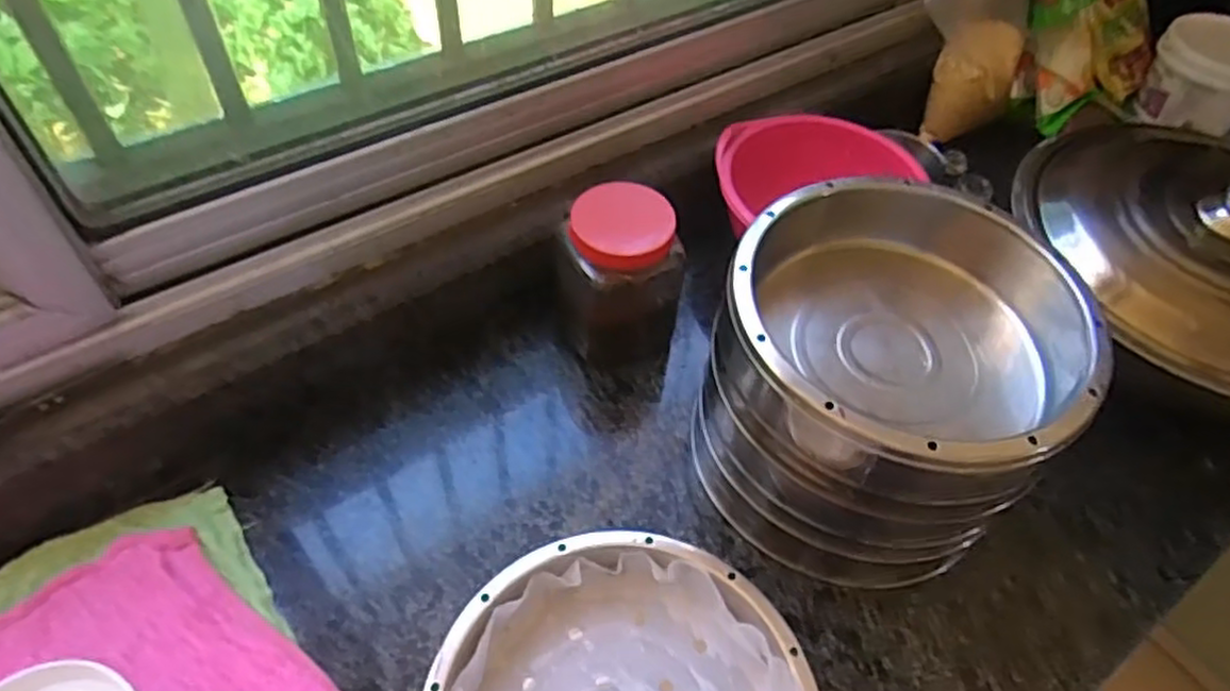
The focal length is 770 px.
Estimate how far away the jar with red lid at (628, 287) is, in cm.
64.2
